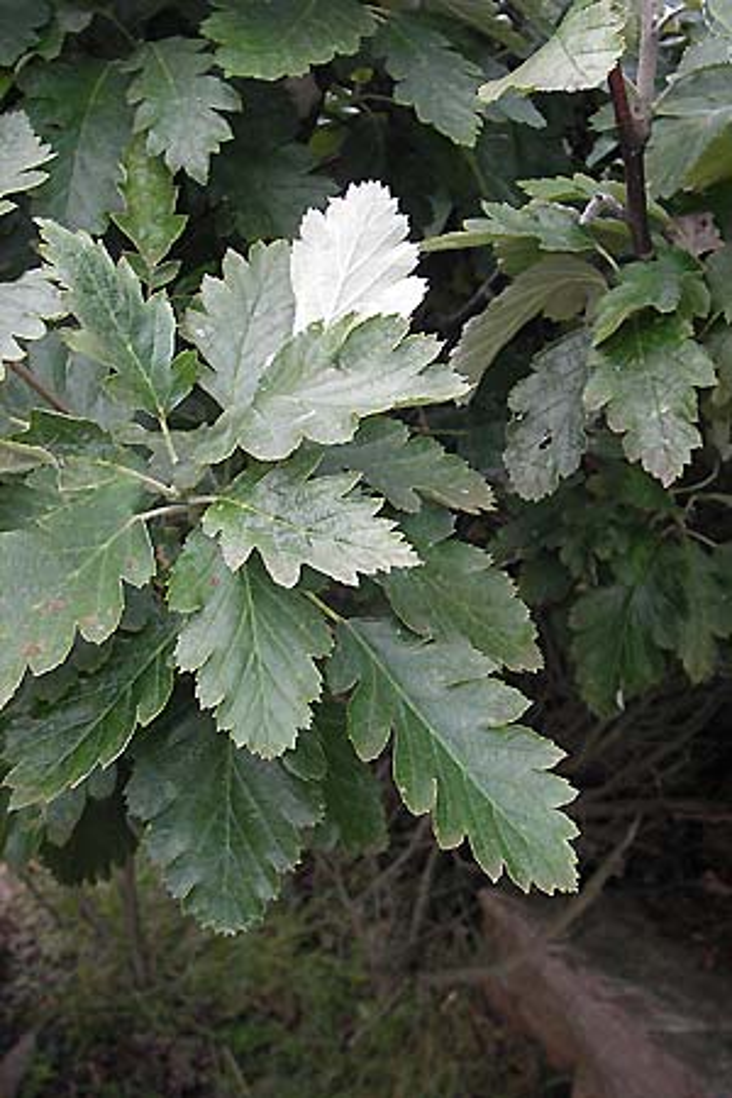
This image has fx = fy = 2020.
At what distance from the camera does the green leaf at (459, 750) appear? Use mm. It's 601 millimetres away.
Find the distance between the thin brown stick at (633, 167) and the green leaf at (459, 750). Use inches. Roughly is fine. About 8 inches.
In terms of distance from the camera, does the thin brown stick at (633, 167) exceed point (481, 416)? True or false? False
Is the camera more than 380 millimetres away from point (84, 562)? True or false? True
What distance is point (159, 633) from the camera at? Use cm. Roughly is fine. It's 63 centimetres away.
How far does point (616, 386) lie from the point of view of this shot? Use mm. That's 636 millimetres.
